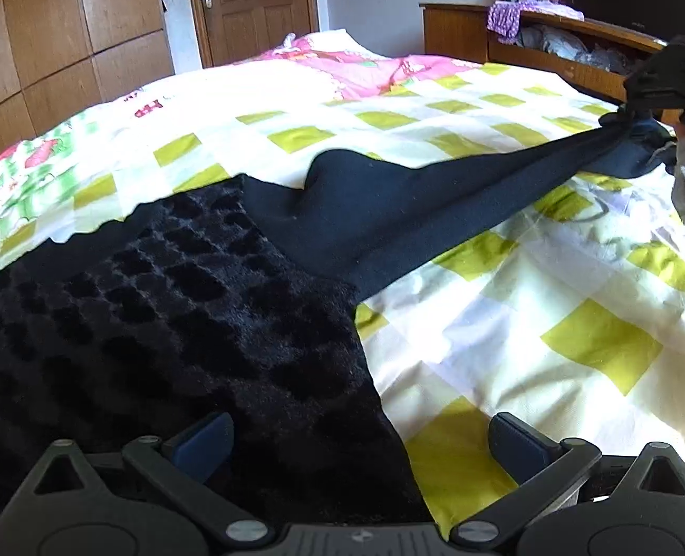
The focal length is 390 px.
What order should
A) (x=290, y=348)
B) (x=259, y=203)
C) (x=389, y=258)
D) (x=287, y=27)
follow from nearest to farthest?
1. (x=290, y=348)
2. (x=389, y=258)
3. (x=259, y=203)
4. (x=287, y=27)

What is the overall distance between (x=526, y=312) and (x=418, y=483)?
10.9cm

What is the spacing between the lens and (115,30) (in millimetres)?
1493

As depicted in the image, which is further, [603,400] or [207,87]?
[207,87]

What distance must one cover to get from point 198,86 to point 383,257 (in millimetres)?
486

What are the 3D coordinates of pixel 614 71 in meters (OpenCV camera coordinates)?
(0.751, -0.620, 0.807)

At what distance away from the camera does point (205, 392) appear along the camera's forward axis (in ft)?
0.584

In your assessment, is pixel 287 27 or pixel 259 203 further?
pixel 287 27

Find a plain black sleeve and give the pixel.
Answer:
[463,194]

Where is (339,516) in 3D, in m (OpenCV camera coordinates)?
(-0.002, 0.081, 0.117)

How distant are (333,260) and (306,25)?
9.882ft

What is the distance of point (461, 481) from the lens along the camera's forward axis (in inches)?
4.91

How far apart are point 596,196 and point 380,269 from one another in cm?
22.0

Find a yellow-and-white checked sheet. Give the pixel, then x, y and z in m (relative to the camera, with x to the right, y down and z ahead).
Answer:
(568, 284), at (0.132, 0.001, 0.204)

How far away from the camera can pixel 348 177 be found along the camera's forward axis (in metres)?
0.265

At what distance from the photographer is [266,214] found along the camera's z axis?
26.6 cm

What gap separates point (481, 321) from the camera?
191mm

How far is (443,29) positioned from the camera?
1.239 metres

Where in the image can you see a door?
[251, 5]

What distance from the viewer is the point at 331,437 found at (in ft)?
0.481
